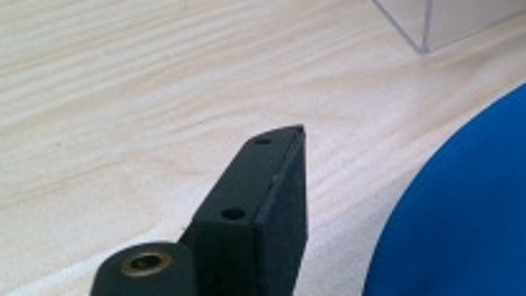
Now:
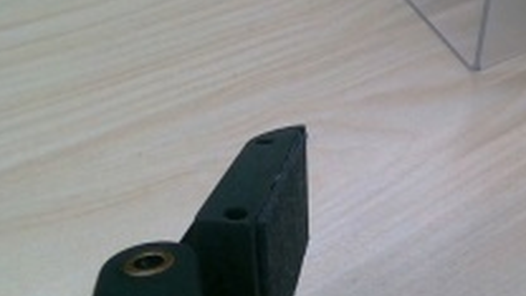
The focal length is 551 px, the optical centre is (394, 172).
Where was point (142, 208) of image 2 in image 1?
[59, 203]
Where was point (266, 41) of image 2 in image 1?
[201, 21]
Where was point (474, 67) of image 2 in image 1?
[422, 48]
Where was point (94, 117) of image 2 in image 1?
[8, 104]
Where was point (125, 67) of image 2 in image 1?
[44, 49]
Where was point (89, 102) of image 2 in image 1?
[3, 87]
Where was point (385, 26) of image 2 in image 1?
[330, 5]
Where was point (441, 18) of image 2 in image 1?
out of view
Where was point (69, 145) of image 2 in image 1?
out of view
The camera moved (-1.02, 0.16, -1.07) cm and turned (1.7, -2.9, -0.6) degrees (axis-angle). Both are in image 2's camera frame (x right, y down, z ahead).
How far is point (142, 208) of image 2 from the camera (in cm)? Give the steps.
In image 1: (59, 203)
Lens distortion: small
Corrected for the turn = (59, 203) rotated by (-1.7, 2.9, 0.6) degrees = (95, 215)
Parallax in x = 95 − 142 = -47 px
Pixels from centre = 95 − 394 = -299 px
Depth = (focal length × move right − pixels from centre × move ahead) ÷ parallax = (551 × (-1.02) − (-299) × (-1.07)) ÷ (-47) = (-562.02 − 319.93) ÷ (-47) = -881.95 ÷ (-47) = 18.8 cm
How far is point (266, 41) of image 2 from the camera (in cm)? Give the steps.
In image 1: (201, 21)
Lens distortion: small
Corrected for the turn = (201, 21) rotated by (-1.7, 2.9, 0.6) degrees = (235, 39)
Parallax in x = 235 − 266 = -31 px
Pixels from centre = 235 − 394 = -159 px
Depth = (focal length × move right − pixels from centre × move ahead) ÷ parallax = (551 × (-1.02) − (-159) × (-1.07)) ÷ (-31) = (-562.02 − 170.13) ÷ (-31) = -732.15 ÷ (-31) = 23.6 cm
